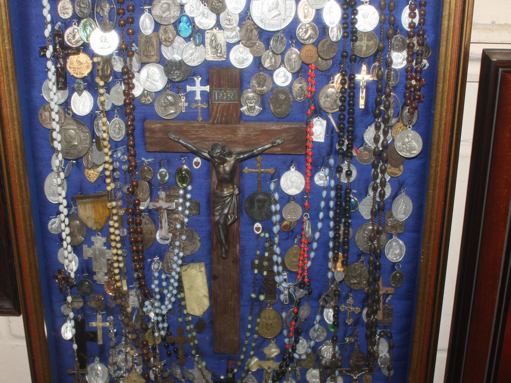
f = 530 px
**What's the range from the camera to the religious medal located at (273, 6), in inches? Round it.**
About 21 inches.

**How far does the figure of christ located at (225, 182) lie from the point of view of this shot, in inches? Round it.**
The figure of christ located at (225, 182) sits about 22 inches away.

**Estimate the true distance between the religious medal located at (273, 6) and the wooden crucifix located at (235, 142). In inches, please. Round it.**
Close to 6 inches.

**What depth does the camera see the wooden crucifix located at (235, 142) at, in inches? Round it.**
The camera is 22 inches from the wooden crucifix located at (235, 142).

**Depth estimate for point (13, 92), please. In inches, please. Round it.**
21 inches or so.

